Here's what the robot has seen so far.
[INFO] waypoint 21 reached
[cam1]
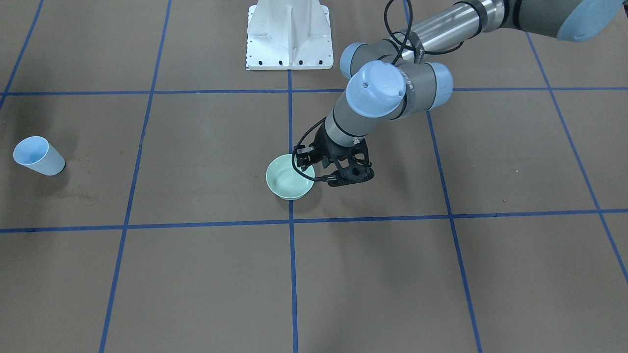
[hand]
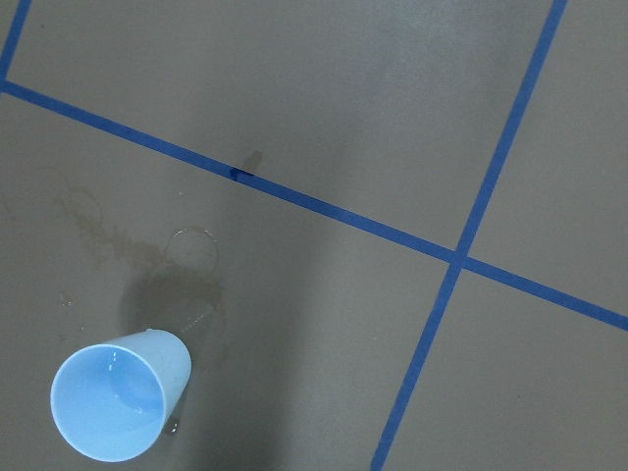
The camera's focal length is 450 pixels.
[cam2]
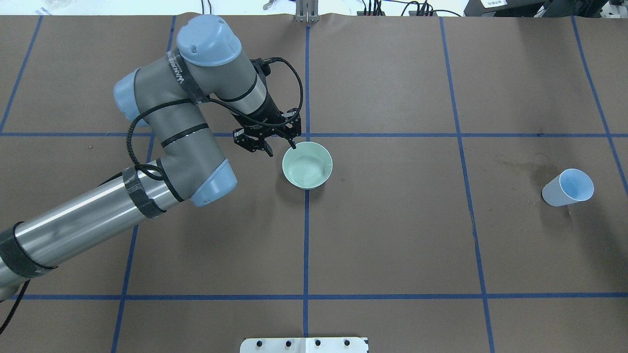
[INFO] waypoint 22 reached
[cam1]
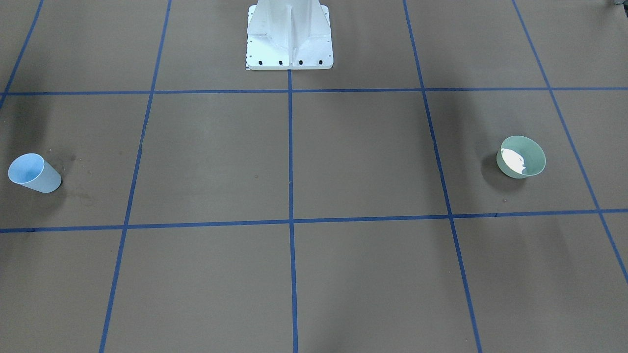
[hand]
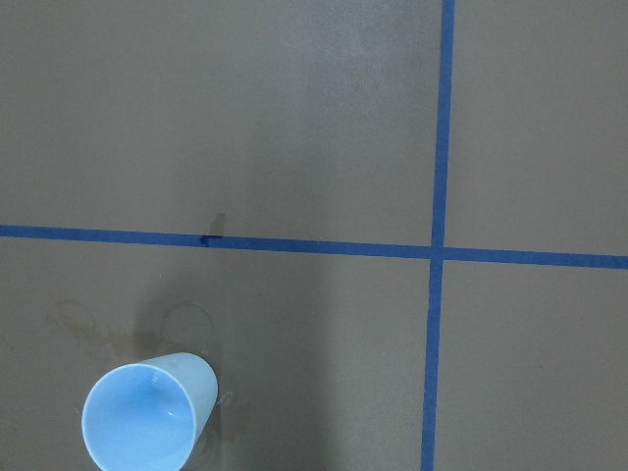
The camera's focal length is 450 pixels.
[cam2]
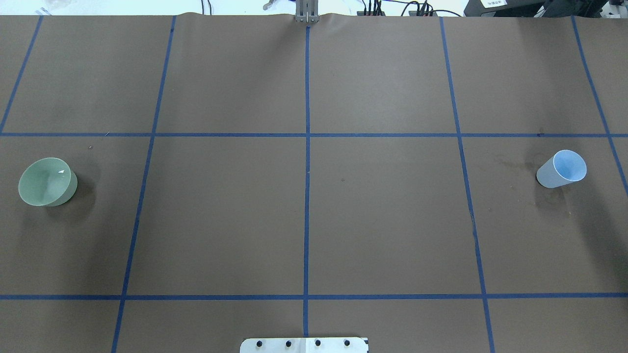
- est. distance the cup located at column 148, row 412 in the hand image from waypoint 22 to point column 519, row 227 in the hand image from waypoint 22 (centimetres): 32.5
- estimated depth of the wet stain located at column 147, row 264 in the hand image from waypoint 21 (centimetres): 37.0
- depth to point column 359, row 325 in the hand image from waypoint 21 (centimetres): 36.2
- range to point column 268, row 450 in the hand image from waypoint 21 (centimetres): 37.1
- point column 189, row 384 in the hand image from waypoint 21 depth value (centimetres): 37.2
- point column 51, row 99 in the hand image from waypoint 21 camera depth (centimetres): 36.9
